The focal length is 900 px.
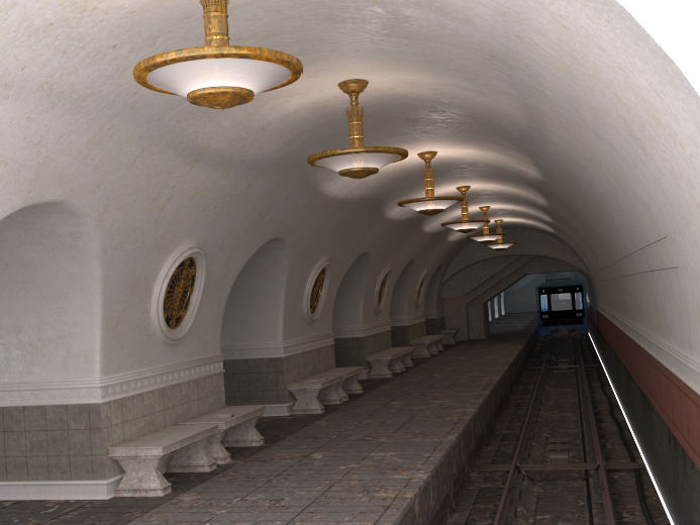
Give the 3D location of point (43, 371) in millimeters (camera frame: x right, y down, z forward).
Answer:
(-3158, 1120, 9173)

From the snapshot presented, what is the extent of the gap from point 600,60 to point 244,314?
35.6 feet

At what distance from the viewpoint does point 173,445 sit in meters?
9.17

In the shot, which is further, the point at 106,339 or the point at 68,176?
the point at 106,339

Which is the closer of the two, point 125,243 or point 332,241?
point 125,243

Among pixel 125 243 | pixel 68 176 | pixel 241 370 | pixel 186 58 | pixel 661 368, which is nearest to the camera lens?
pixel 186 58

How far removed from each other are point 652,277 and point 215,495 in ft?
16.2

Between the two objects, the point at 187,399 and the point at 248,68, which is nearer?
the point at 248,68

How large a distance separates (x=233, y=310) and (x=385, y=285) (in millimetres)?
8208

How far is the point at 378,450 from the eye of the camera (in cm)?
1082

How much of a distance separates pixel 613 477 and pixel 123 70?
9383mm

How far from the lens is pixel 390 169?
1442 centimetres

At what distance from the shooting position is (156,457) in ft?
29.4

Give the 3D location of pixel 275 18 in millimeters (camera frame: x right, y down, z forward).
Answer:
(-563, -1832, 6794)

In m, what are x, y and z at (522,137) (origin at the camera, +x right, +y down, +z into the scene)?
(1.99, -1.43, 10.39)

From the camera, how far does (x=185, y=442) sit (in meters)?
9.46

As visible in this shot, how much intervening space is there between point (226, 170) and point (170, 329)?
201cm

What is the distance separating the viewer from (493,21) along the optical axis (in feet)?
18.9

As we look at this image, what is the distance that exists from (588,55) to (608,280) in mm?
14492

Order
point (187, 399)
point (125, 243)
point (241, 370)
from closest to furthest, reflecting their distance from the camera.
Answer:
point (125, 243)
point (187, 399)
point (241, 370)

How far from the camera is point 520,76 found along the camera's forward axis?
6.95 metres

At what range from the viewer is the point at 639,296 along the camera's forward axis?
11443mm

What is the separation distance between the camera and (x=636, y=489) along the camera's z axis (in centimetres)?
1238
